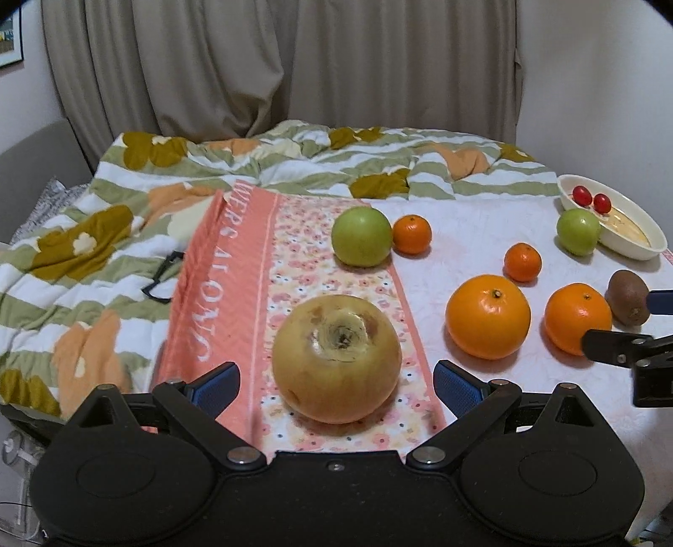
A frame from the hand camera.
Comparing the point at 194,488 and the rumpled striped floral quilt at 125,219, the more distant object is the rumpled striped floral quilt at 125,219.
Seen from the camera, the yellow-brown pear at 336,358 lies at a depth of 143 millimeters.
In this image, the depth of the point at 494,196 is roughly 768 millimeters.
From the look of it, the point at 330,226 is 322 millimeters from the camera.
Comparing how far the point at 109,363 and the point at 185,148 are from the camera, the nearer is the point at 109,363.
The 3D distance between the yellow-brown pear at 336,358 and the rumpled striped floral quilt at 125,219 comes to 824 millimeters.
Comparing the point at 242,365 with the point at 213,262, the object at greater depth is the point at 213,262.
